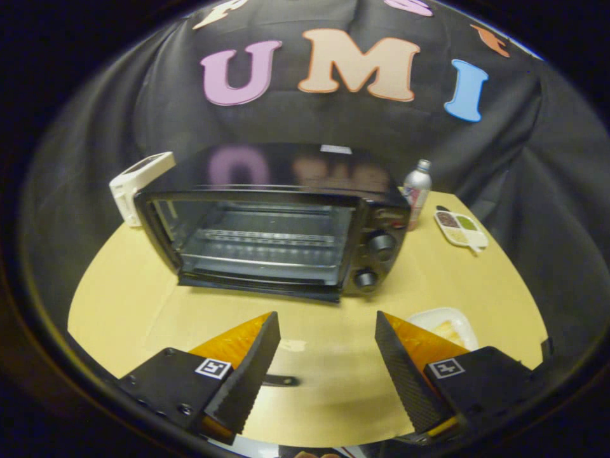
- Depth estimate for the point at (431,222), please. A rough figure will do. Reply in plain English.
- Roughly 50 cm.
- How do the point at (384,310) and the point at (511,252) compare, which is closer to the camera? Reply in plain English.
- The point at (384,310) is nearer.
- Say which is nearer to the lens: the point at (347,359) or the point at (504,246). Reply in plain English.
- the point at (347,359)
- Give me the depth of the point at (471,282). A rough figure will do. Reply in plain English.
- About 32 cm from the camera.
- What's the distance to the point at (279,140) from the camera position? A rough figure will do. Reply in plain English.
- Somewhere near 65 cm.
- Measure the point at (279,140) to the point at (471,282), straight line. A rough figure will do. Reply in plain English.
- Estimated: 73 cm.
